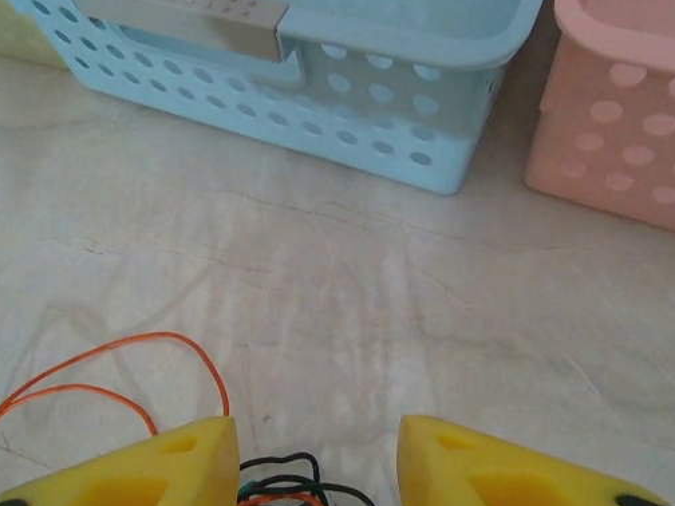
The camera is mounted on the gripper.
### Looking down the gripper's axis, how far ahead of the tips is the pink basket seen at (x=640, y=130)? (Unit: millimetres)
About 82 mm

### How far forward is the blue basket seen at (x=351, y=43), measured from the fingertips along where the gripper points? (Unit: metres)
About 0.083 m

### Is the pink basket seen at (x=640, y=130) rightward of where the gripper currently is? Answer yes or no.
Yes

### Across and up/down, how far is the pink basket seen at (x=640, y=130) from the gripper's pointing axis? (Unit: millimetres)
94 mm to the right, 36 mm up

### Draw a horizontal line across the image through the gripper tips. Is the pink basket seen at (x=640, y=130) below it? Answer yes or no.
No

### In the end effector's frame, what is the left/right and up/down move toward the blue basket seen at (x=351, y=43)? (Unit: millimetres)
10 mm to the right, 59 mm up

